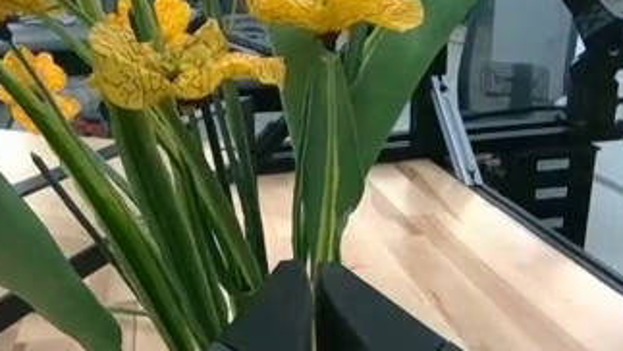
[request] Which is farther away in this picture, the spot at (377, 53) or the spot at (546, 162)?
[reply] It's the spot at (546, 162).
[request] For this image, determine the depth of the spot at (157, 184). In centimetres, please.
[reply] The depth is 12.1 cm.
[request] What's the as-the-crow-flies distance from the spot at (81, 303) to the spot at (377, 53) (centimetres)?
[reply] Around 9.6 cm, point to point.
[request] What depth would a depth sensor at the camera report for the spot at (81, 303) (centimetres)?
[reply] About 12.4 cm from the camera.
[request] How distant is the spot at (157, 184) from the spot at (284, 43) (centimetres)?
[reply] 4.3 cm or so.
